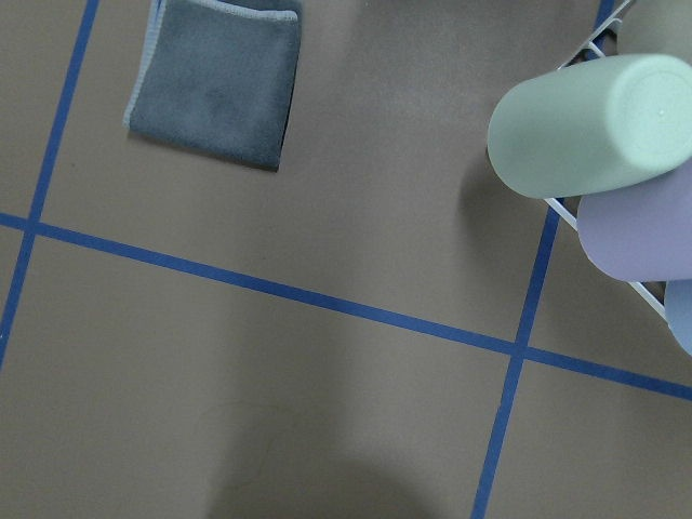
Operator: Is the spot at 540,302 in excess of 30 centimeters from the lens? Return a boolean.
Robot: True
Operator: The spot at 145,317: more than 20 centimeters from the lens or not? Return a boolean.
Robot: True
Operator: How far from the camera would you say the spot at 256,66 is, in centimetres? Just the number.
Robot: 39.1
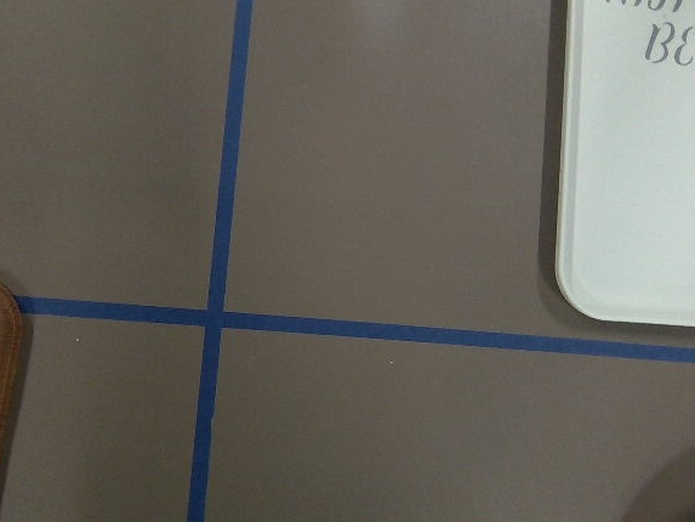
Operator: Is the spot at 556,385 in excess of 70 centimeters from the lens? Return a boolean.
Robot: False
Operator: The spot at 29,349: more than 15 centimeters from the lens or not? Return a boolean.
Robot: True
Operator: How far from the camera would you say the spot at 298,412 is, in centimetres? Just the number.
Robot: 34.9
